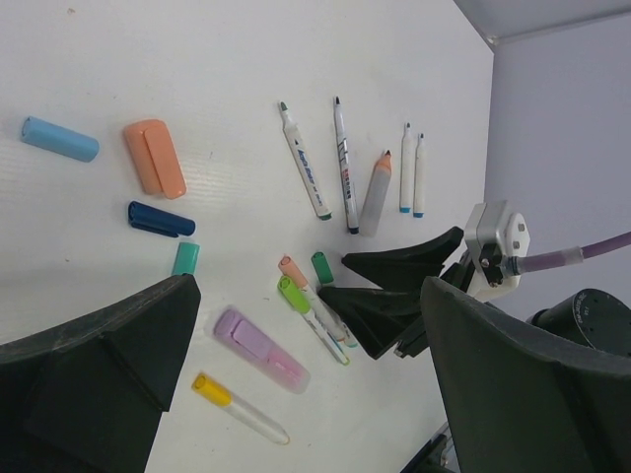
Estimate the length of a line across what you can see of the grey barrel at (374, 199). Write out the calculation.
Physical size ≈ 10.3 cm
Edge pixels: (365, 236), (388, 150)
Size in pixels = √((388 - 365)² + (236 - 150)²) = 89 px
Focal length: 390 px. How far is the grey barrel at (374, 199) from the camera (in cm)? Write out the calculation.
Distance = focal length × physical size / size in pixels = 390 × 10.3 / 89 = 45.1 cm
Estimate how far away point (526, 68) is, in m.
0.754
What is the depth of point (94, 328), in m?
0.090
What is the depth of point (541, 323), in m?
0.272
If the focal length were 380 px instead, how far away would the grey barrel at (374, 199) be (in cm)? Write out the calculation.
Distance = focal length × physical size / size in pixels = 380 × 10.3 / 89 = 44.0 cm
